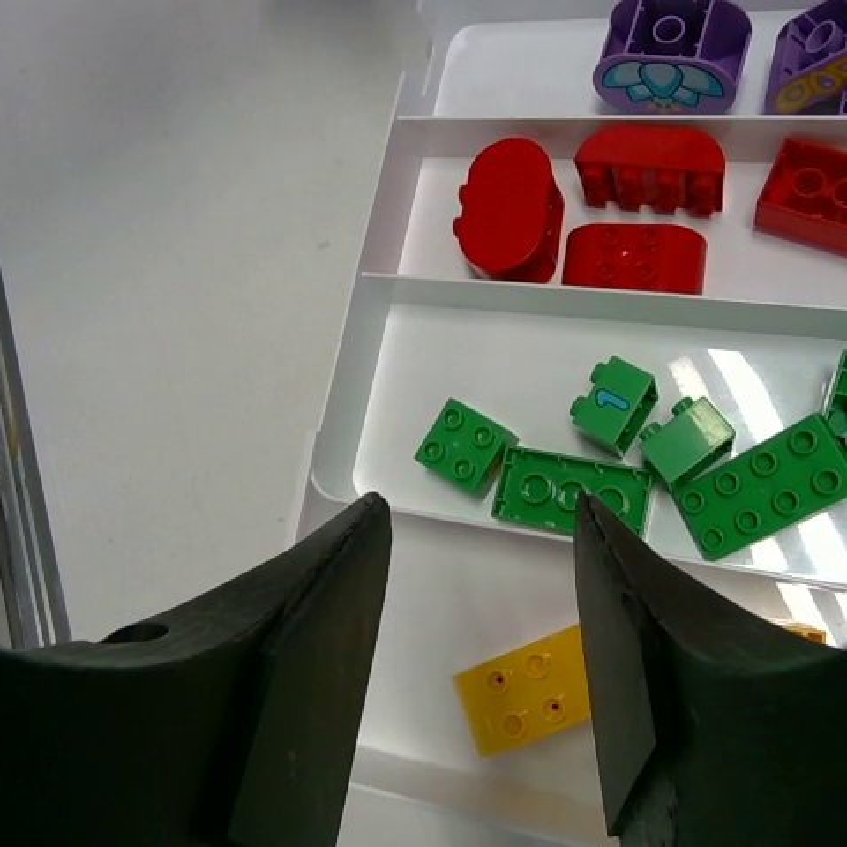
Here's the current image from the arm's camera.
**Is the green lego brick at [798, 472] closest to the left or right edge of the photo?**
Right

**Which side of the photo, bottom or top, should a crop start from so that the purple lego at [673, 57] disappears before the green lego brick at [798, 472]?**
Top

